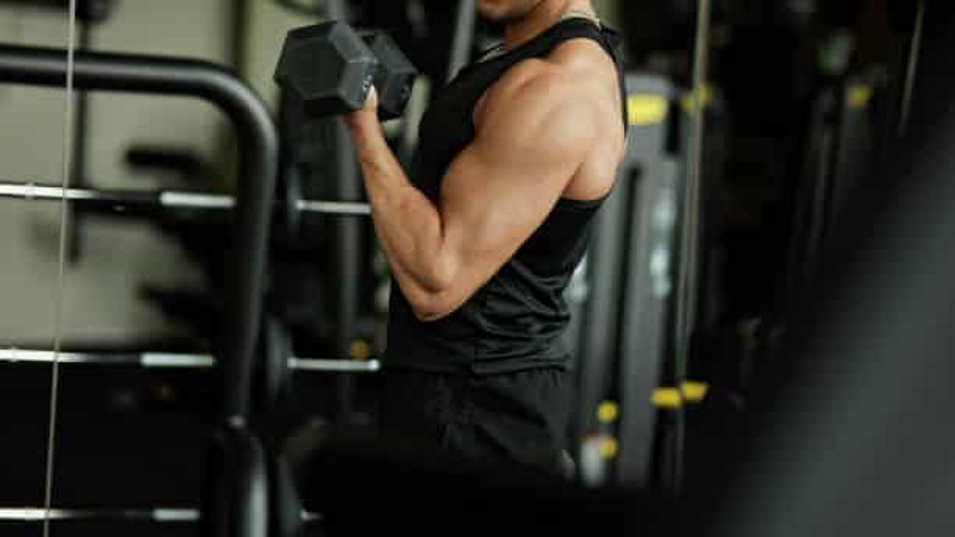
The black dumbbell at column 344, row 71 and the black shorts at column 482, row 416 sit about 0.72 m from each other.
Between the black dumbbell at column 344, row 71 and the black shorts, the one that comes first in depth is the black dumbbell.
By my estimate, the black sleeveless tank top is 3.01 m from the camera.
